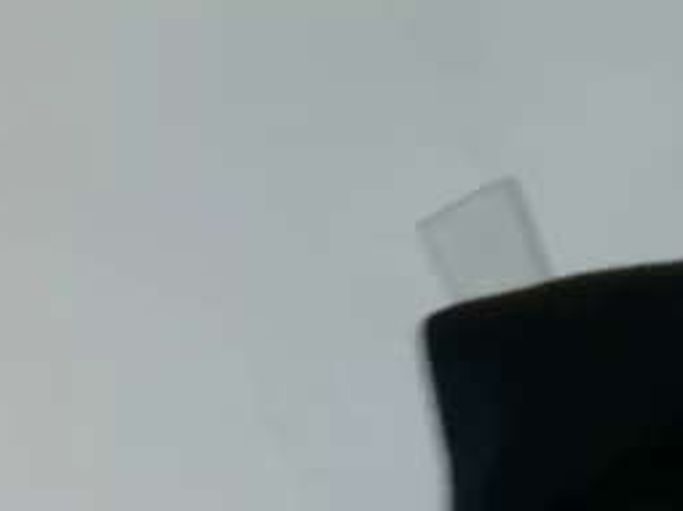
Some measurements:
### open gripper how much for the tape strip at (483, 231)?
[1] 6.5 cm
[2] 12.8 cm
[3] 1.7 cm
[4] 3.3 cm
[3]

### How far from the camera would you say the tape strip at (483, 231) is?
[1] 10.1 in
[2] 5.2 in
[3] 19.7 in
[1]

